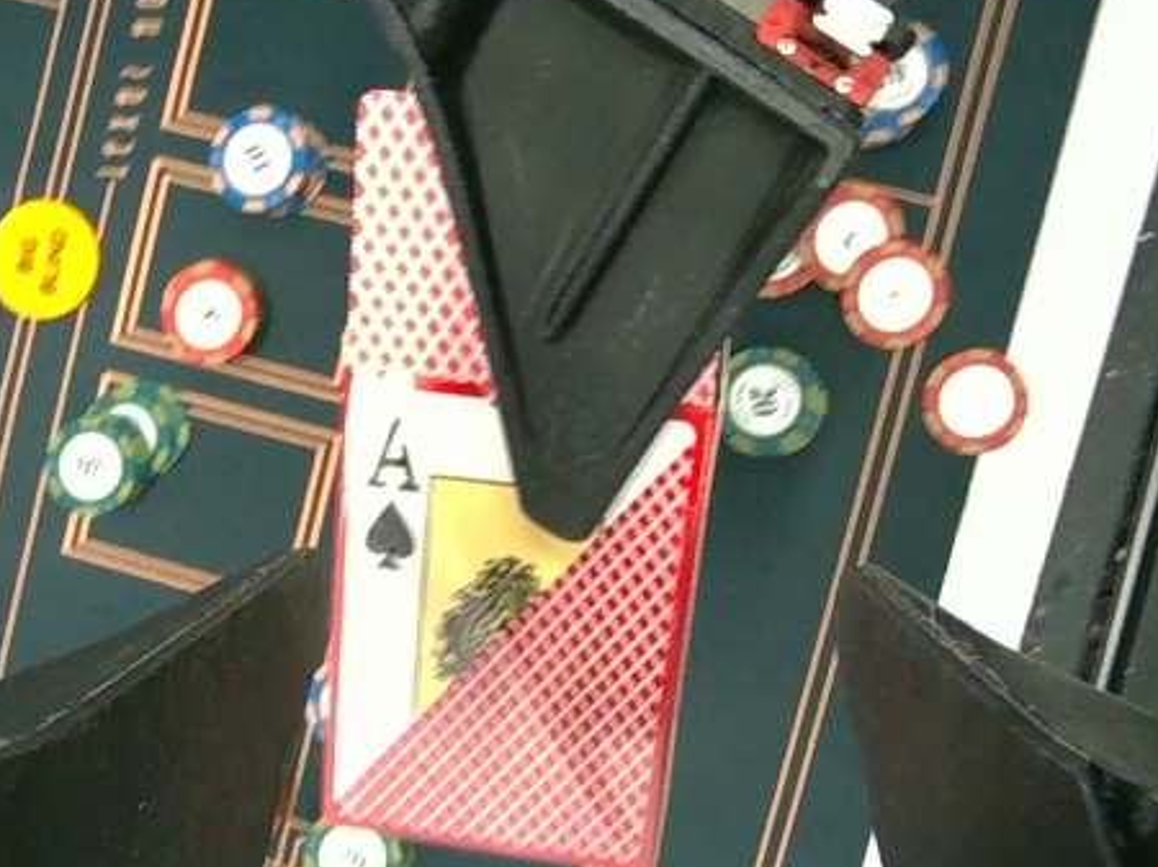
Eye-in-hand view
Q1. If this image had been mistakenly mirrored left-to-right, on which side of the green chip located at <775, 389> would the red chip located at <209, 302> appear, right or left?
A1. right

Q2. Is it wrong to say the green chip located at <775, 389> isn't to the left of the red chip located at <209, 302>?
A2. no

